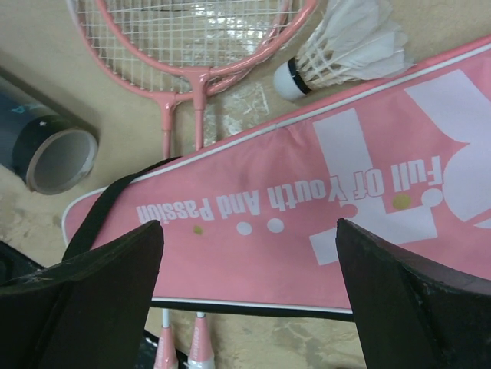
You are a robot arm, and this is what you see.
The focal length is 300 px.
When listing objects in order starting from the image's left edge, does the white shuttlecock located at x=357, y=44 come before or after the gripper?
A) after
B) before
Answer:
A)
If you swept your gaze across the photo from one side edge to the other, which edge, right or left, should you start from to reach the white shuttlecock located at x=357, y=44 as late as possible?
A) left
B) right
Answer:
A)
